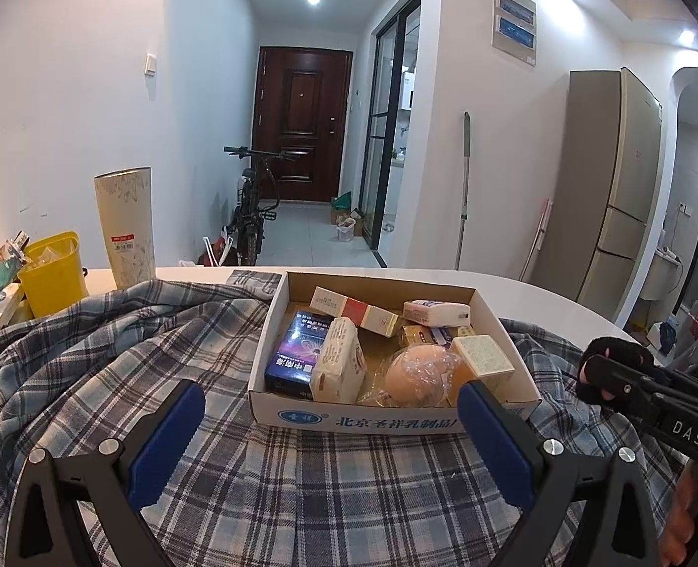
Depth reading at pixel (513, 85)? Around 1.24m.
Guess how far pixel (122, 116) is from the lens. Around 0.73m.
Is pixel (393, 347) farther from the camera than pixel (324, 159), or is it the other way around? Pixel (324, 159).
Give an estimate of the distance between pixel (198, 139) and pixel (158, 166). Around 0.63m.
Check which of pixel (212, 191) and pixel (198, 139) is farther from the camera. Pixel (212, 191).
